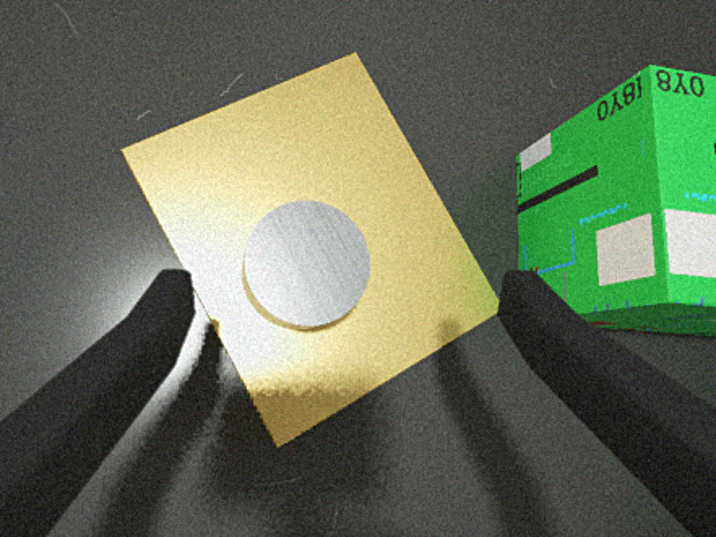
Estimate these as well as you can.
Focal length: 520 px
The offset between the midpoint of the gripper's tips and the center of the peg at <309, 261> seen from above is 2.2 cm.
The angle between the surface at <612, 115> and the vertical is 0°.
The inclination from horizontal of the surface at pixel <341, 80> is 0°.
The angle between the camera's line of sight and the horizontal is 72°.
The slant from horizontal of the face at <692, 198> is 0°.
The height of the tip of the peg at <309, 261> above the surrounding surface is 3.1 cm.
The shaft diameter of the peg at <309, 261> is 5.2 cm.
